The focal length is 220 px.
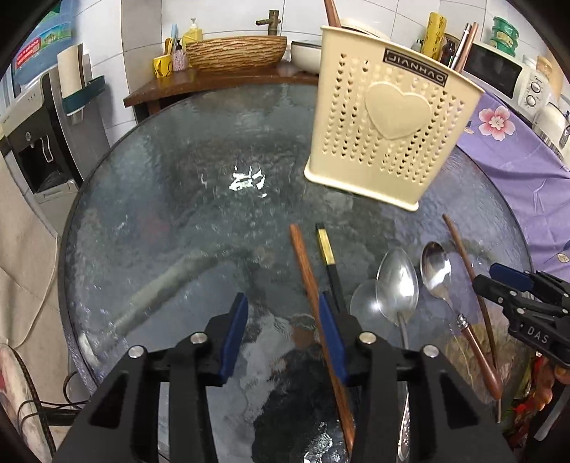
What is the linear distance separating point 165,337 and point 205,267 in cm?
6.2

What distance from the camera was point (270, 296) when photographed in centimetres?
15.0

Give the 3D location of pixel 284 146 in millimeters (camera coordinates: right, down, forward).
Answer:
(0, -123, 269)

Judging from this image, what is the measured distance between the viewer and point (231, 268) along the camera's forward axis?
0.161 m

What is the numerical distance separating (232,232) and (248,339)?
0.292ft

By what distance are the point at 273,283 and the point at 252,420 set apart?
0.323ft

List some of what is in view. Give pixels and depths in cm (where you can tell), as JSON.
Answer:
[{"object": "water dispenser", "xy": [39, 142]}, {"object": "cream perforated utensil holder", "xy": [385, 118], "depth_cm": 14.6}, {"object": "brown chopstick", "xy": [314, 303]}, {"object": "round glass table", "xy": [185, 199]}, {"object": "wooden basin", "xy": [234, 53]}, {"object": "wood-handled spoon", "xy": [436, 270], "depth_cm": 14.7}]

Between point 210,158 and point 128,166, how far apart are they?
0.127 m

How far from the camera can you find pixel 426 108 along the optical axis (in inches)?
4.90

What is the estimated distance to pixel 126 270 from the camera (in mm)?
149

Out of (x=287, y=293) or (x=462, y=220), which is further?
(x=462, y=220)

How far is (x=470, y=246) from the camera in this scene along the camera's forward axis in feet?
0.641

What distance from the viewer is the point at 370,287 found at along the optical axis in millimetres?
157

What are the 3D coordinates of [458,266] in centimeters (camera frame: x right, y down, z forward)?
(18.4, 2.7, 17.7)

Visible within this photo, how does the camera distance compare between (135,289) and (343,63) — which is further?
(135,289)

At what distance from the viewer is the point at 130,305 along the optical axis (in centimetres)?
13.3

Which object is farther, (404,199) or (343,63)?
(404,199)

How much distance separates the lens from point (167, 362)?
66 millimetres
